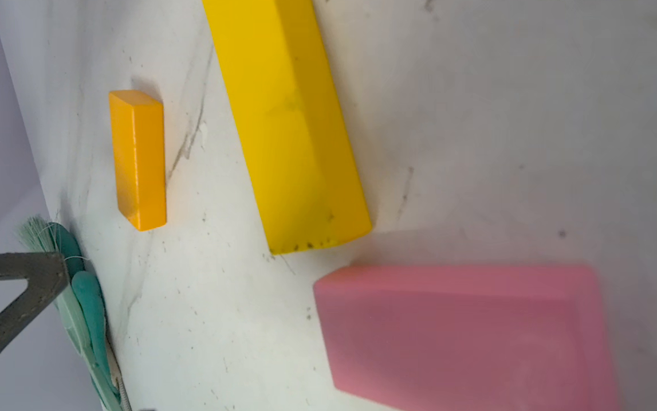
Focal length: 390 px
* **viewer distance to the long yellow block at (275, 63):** 4 inches
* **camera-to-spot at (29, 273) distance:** 6 inches
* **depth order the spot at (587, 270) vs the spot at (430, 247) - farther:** The spot at (430, 247)
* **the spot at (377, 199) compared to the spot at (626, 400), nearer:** The spot at (626, 400)
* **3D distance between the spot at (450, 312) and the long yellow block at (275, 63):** 3 inches
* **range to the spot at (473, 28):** 3 inches
